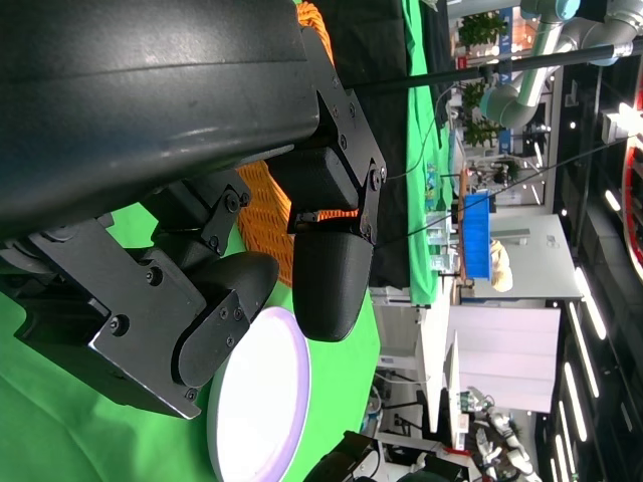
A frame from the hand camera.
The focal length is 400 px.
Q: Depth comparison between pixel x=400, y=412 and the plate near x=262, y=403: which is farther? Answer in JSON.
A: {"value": "pixel x=400, y=412"}
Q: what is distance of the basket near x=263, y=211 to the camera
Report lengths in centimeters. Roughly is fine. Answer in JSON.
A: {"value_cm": 39}
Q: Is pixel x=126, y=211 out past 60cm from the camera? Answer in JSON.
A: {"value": false}
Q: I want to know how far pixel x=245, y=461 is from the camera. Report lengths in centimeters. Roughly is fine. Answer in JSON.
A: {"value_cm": 41}
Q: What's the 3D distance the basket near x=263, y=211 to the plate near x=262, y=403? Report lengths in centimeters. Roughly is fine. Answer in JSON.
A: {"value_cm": 22}
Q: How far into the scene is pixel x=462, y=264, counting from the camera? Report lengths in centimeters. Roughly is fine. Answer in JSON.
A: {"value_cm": 123}
